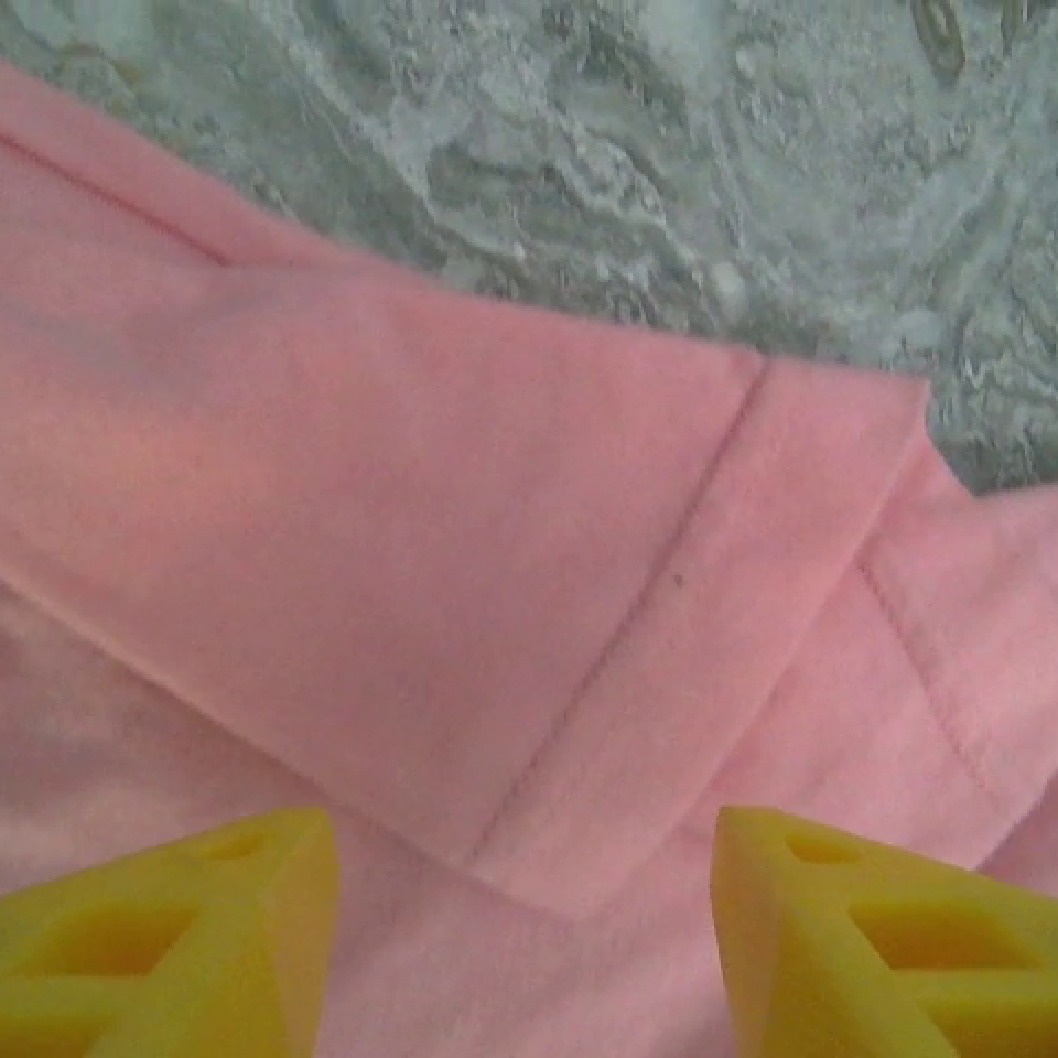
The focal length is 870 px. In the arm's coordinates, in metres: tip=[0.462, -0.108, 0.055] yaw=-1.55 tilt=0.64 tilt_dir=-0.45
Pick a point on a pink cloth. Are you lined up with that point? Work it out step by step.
Pink cloth: pixel (239, 574)
Going straight down, the gripper lands at: (448, 796)
Error right in the picture ≈ -0.030 m
Error up in the picture ≈ 0.032 m
Picture right, in the arm's axes = (cos(yaw), sin(yaw)) = (cos(-1.55), sin(-1.55)) = (0.021, -1.000)
Picture up, in the arm's axes = (-sin(yaw), cos(yaw)) = (1.000, 0.021)
Move = error right · picture right + error up · picture up = -0.030 · (0.021, -1.000) + 0.032 · (1.000, 0.021) = (0.031, 0.031) m
New position = tip + move = (0.462, -0.108) + (0.031, 0.031) = (0.493, -0.077) m
Length of the move = √(0.031² + 0.031²) = 0.044 m
Lined up (within 0.02 m)? 0.044 ≥ 0.02, so no
